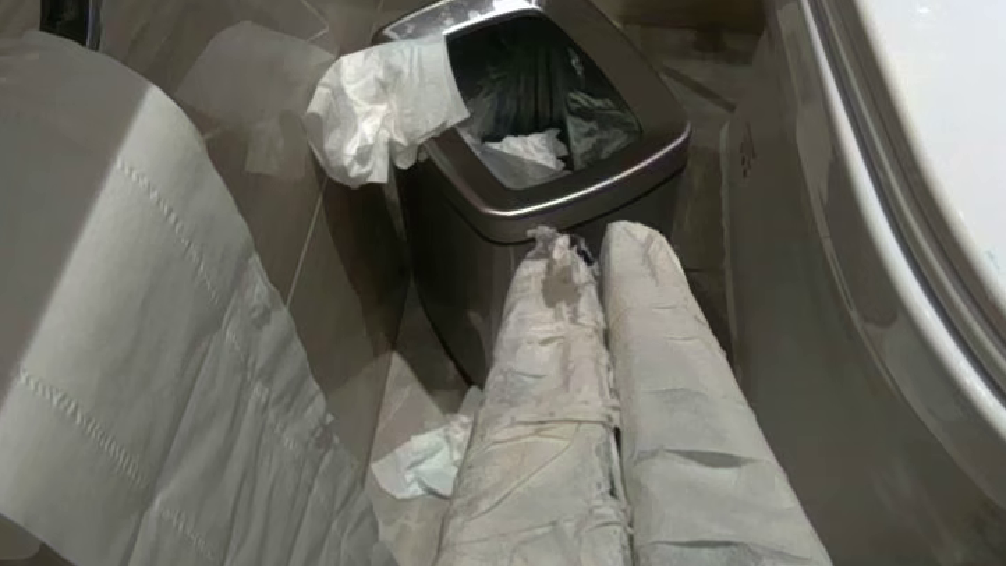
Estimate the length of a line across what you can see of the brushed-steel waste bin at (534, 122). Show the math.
Actual size ≈ 21.6 cm
Edges: (405, 227), (632, 44)
Size in the image = √((632 − 405)² + (227 − 44)²) = 292 px
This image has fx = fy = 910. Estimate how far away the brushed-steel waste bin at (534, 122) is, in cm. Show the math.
Distance = focal length × actual size / size in the image = 910 × 21.6 / 292 = 67.3 cm
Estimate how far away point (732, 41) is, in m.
1.104
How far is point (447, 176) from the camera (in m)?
0.602
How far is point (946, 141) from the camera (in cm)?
39.8
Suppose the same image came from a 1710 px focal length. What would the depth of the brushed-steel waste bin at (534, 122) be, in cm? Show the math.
Distance = focal length × actual size / size in the image = 1710 × 21.6 / 292 = 126.5 cm
